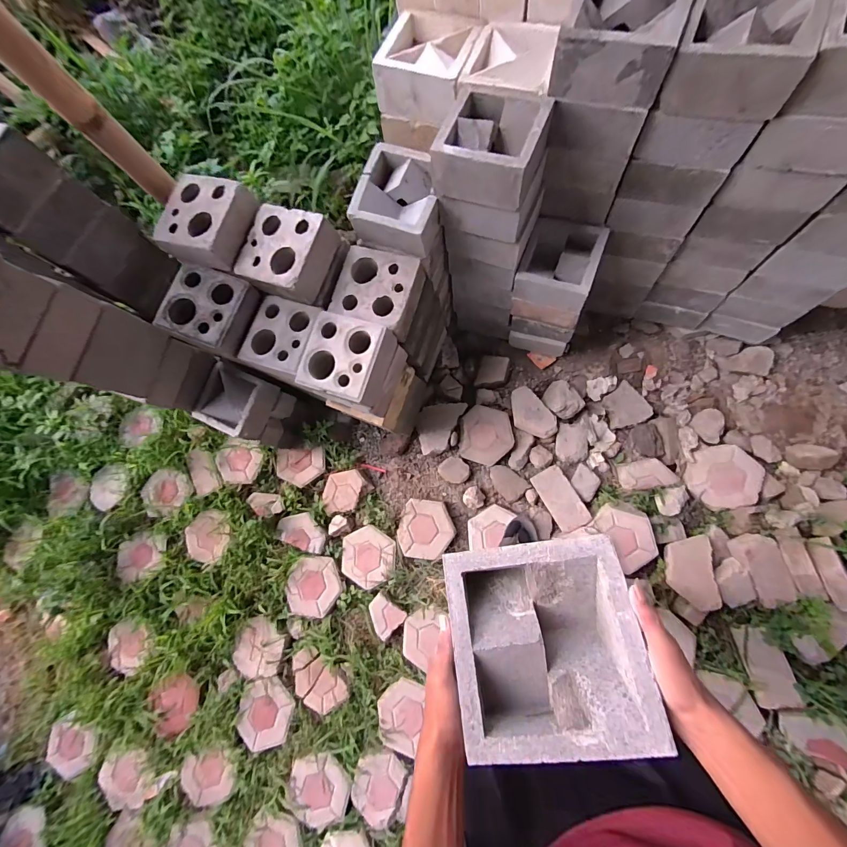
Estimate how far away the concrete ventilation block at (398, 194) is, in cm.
89.3
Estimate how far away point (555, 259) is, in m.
0.958
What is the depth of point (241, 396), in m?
1.135
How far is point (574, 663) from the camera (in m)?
0.379
